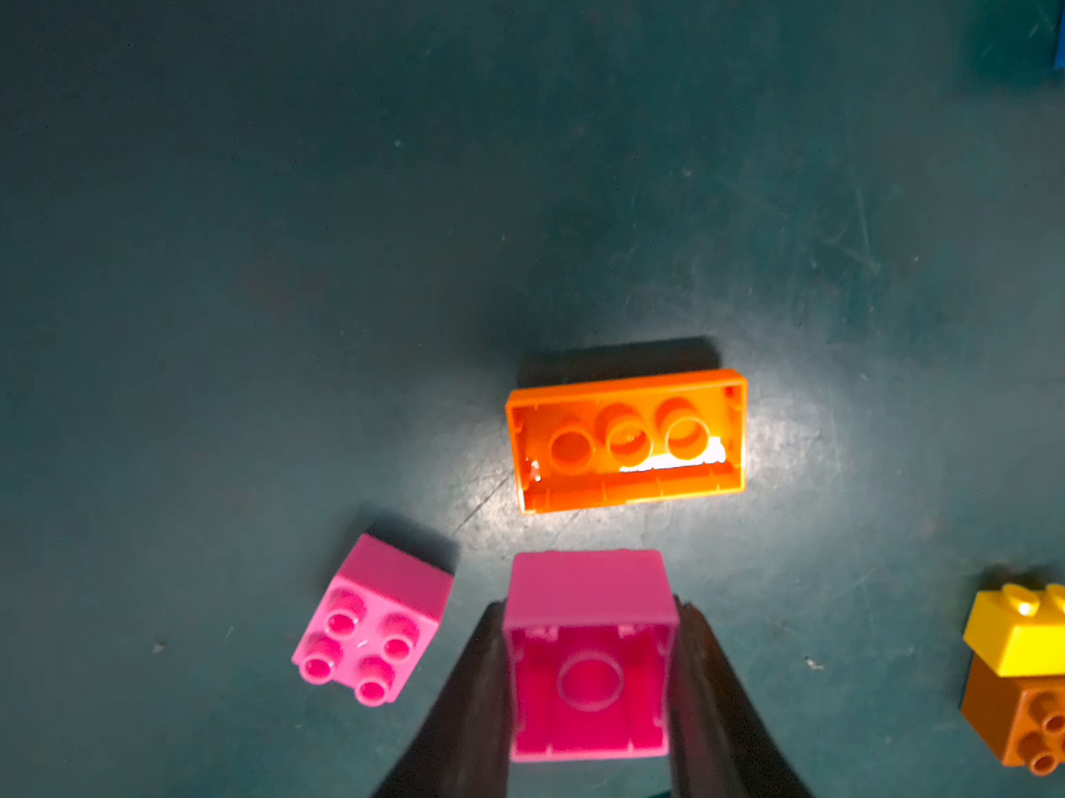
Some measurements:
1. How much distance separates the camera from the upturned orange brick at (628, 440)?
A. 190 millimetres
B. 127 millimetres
B.
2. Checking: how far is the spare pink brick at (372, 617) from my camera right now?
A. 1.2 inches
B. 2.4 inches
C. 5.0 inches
C.
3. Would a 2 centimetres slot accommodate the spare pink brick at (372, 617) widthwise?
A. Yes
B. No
B.
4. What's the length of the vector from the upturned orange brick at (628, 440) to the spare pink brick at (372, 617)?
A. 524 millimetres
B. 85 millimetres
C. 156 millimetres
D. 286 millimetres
B.
